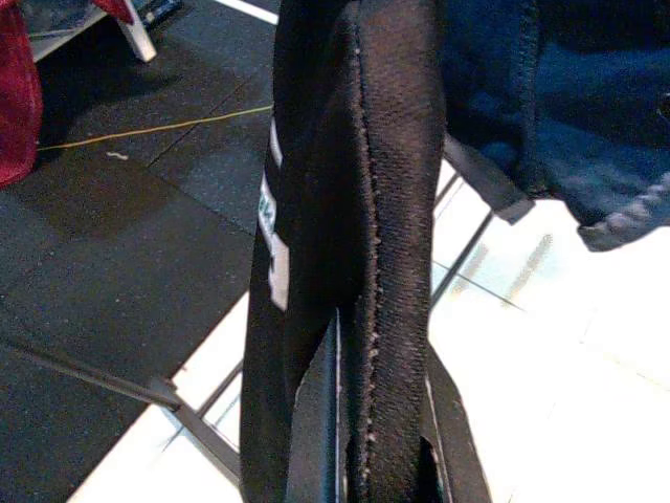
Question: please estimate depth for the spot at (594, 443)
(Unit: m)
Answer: Its depth is about 0.754 m.

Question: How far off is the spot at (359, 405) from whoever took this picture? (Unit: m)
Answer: Its depth is about 0.066 m.

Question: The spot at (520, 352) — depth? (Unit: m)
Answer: Roughly 0.826 m.

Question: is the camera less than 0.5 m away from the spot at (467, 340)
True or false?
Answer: False.

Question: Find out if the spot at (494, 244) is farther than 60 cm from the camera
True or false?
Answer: True.

